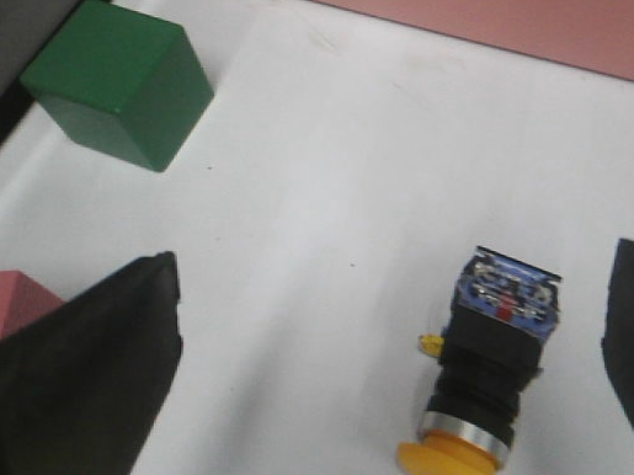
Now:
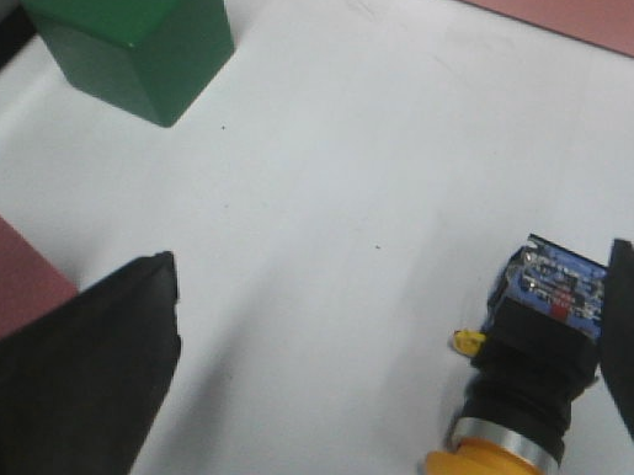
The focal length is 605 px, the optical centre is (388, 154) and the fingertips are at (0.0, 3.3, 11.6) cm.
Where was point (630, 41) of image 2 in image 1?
[570, 52]
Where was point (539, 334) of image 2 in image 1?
[488, 335]
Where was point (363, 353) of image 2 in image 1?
[344, 359]
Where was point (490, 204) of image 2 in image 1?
[449, 218]
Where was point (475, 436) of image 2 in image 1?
[437, 428]
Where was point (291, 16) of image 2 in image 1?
[261, 58]
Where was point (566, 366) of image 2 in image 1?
[513, 361]
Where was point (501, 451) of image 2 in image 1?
[458, 440]
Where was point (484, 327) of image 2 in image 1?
[443, 332]
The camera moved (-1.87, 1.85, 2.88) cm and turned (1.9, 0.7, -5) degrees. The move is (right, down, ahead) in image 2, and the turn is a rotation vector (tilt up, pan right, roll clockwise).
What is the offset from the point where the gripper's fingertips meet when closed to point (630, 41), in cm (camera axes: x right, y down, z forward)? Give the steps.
Same point in image 1: (570, 52)
Lens distortion: small
Corrected for the turn = (570, 52) rotated by (-1.9, -0.7, 5) degrees = (568, 89)
Disparity in x = 568 - 630 = -62 px
Pixels from centre = 568 - 388 = 180 px
Depth = (focal length * move right - pixels from centre * move ahead) / disparity = (605 * (-1.87) - 180 * 2.88) / (-62) = (-1131.35 - 518.4) / (-62) = -1649.75 / (-62) = 26.6 cm
Right of the camera = (x - centre x) * depth / focal length = (630 - 388) * 26.6 / 605 = 10.6 cm
Down from the camera = (y - centre y) * depth / focal length = (41 - 154) * 26.6 / 605 = -5.0 cm
Offset = (right, down, depth) - fingertips = (10.6, -5.0, 26.6) - (0.0, 3.3, 11.6) = (10.6, -8.3, 15.0) cm
Between the fingers? no
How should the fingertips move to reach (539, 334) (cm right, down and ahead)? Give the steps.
Same point in image 1: (488, 335)
Lens distortion: small
Corrected for the turn = (488, 335) rotated by (-1.9, -0.7, 5) degrees = (464, 365)
Disparity in x = 464 - 539 = -75 px
Pixels from centre = 464 - 388 = 76 px
Depth = (focal length * move right - pixels from centre * move ahead) / disparity = (605 * (-1.87) - 76 * 2.88) / (-75) = (-1131.35 - 218.88) / (-75) = -1350.23 / (-75) = 18.0 cm
Right of the camera = (x - centre x) * depth / focal length = (539 - 388) * 18.0 / 605 = 4.5 cm
Down from the camera = (y - centre y) * depth / focal length = (334 - 154) * 18.0 / 605 = 5.4 cm
Offset = (right, down, depth) - fingertips = (4.5, 5.4, 18.0) - (0.0, 3.3, 11.6) = (4.5, 2.1, 6.4) cm
Between the fingers? no
